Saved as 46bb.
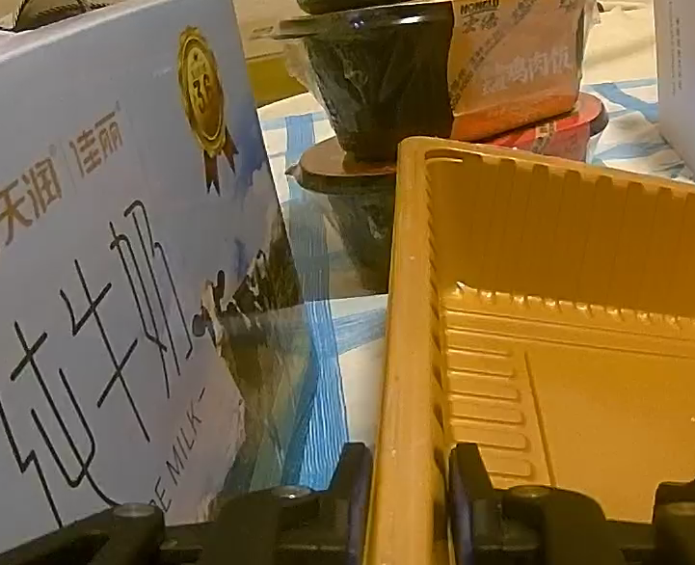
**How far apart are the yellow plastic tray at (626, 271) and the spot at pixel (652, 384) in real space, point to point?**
0.072 metres.

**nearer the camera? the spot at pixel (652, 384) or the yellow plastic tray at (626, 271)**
The spot at pixel (652, 384).

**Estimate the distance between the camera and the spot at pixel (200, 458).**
0.206 metres.

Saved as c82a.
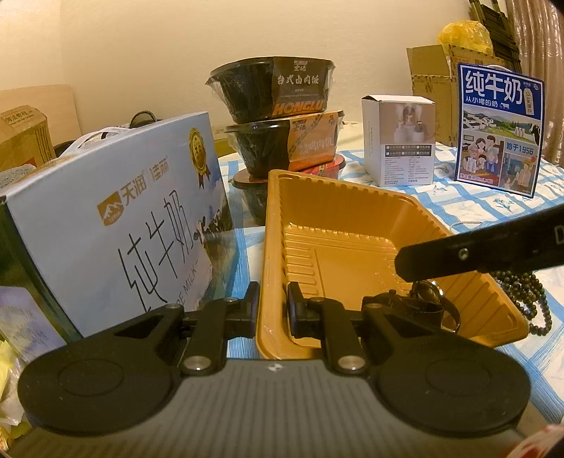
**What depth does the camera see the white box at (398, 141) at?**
0.485 metres.

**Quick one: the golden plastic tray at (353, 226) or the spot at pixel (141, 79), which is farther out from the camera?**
The spot at pixel (141, 79).

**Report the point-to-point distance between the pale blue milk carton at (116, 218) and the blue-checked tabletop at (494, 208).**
0.585 metres.

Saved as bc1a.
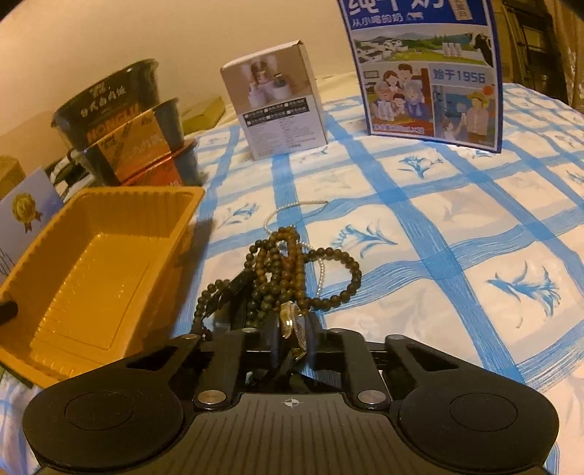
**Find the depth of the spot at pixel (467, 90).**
0.272 metres.

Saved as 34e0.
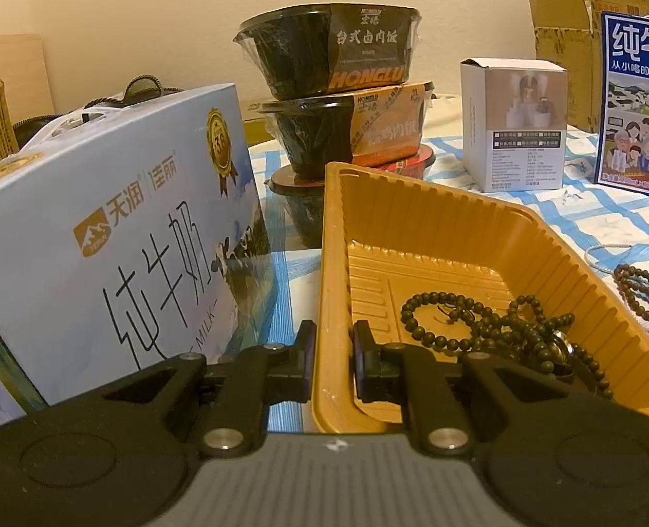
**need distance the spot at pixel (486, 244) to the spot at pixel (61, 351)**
0.362 metres.

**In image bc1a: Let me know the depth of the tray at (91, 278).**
0.295 metres.

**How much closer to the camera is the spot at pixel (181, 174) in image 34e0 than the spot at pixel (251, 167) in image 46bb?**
0.117 metres.

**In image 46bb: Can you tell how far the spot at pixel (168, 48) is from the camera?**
0.224 metres.

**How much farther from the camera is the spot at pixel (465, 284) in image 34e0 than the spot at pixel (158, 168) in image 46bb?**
0.128 metres.

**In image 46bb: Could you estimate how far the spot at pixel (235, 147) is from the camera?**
0.289 metres.

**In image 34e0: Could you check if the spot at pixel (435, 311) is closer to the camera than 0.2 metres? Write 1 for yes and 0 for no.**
0

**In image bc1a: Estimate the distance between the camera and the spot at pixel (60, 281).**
0.271 metres.

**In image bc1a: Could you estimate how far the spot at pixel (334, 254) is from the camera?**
0.243 metres.

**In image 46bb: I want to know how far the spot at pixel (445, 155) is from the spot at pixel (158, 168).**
0.164 metres.

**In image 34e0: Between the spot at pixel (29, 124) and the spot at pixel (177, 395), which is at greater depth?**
The spot at pixel (29, 124).

